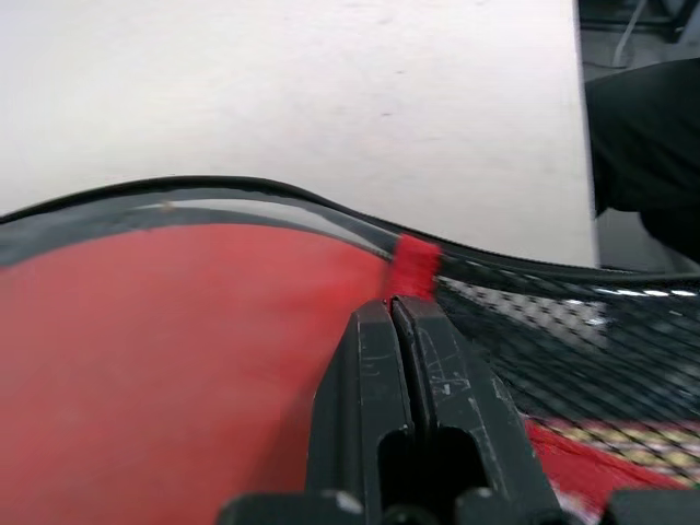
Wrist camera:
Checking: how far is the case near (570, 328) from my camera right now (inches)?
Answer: 4.1
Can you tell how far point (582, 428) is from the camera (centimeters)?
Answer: 9.2
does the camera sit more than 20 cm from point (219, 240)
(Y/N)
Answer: N
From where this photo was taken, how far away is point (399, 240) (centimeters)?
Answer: 11.9
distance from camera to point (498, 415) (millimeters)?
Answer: 62
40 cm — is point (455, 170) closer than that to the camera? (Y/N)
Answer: Y
